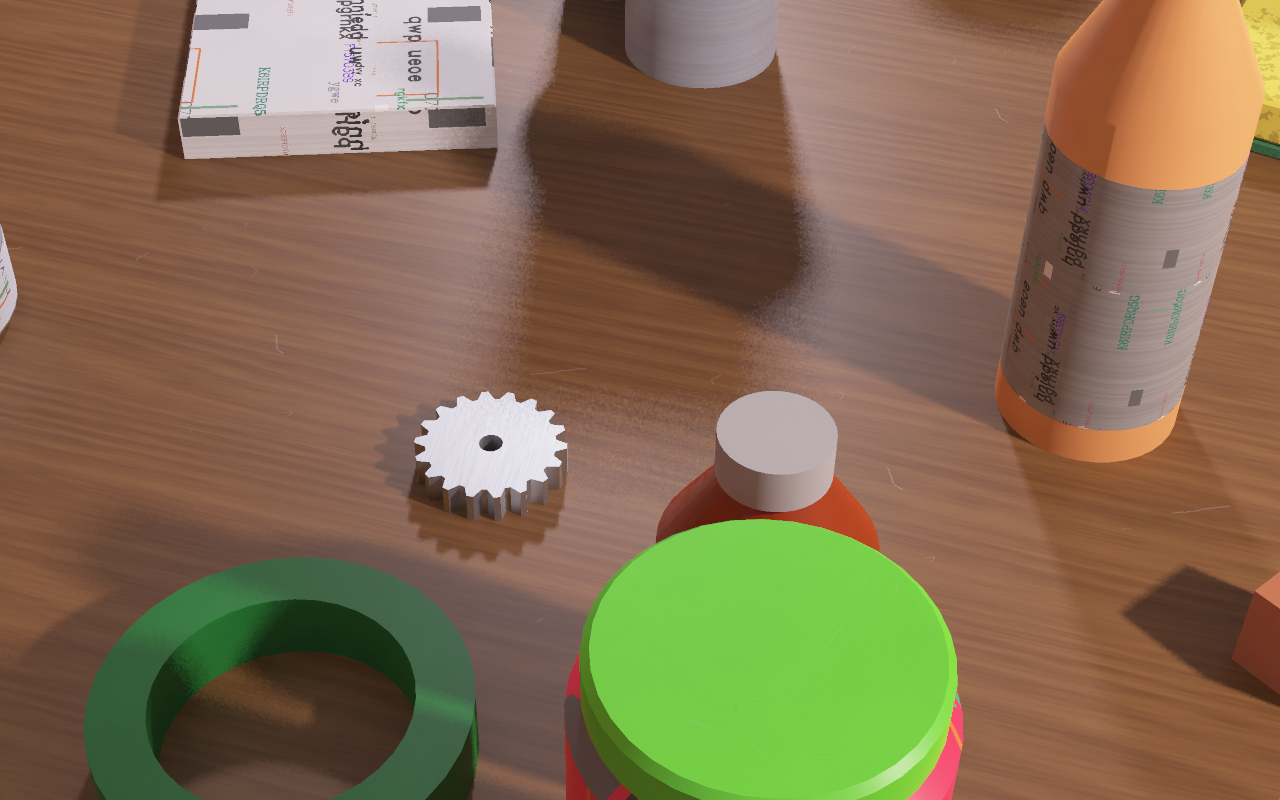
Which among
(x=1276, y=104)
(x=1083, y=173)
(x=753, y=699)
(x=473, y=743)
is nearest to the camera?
(x=753, y=699)

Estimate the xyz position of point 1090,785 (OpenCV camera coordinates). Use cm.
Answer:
(13.1, 11.2, 56.2)

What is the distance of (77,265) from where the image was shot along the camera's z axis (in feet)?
2.40

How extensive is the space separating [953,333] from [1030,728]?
0.18 m

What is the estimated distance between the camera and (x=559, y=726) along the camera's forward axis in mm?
575

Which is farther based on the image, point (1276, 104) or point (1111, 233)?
point (1276, 104)

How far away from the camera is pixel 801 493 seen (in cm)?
47.4

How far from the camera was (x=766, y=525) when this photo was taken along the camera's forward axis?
17.29 inches

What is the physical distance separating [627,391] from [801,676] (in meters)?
0.29

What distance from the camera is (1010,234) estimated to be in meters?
0.75

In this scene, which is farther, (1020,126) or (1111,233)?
(1020,126)

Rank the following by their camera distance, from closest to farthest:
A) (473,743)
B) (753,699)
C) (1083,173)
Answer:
(753,699) < (473,743) < (1083,173)

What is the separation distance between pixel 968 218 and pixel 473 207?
7.63 inches

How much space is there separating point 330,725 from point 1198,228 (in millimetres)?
303

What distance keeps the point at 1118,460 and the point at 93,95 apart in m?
0.45

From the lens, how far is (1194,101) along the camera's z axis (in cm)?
56.7

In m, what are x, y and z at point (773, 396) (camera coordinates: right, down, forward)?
(0.034, -0.001, 0.489)

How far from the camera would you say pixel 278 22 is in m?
0.82

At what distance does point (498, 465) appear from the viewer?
64.0 cm

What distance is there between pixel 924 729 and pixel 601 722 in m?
0.07

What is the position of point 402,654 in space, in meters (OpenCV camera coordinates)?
(-0.070, 0.075, 0.569)

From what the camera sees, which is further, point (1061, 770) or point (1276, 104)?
point (1276, 104)

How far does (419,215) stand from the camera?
757mm
